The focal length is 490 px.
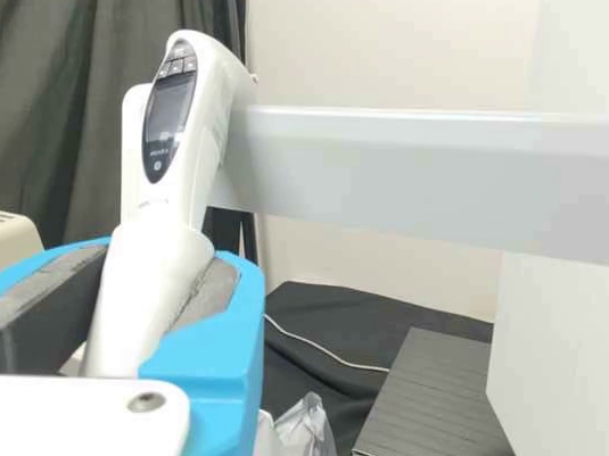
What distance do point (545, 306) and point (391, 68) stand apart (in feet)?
2.251

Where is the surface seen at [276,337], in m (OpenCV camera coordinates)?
(-0.058, 0.222, 1.010)

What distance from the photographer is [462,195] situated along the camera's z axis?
0.636 feet

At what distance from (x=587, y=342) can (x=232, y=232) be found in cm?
95.6

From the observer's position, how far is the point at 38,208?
944 mm

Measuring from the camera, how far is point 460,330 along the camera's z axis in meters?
1.000

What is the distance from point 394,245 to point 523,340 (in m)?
0.639

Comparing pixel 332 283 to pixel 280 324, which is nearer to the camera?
pixel 280 324

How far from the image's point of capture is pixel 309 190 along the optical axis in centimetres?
22.7

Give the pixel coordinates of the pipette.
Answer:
(169, 205)

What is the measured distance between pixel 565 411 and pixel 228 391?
0.364 metres

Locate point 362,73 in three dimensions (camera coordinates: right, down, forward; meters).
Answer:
(0.117, -0.313, 0.997)

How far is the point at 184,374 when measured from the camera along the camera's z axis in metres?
0.076

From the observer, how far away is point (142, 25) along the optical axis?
99.3 centimetres

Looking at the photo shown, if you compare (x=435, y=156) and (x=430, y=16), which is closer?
(x=435, y=156)

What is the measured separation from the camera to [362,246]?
111.4cm

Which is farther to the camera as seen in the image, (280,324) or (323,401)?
(280,324)

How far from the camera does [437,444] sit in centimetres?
52.9
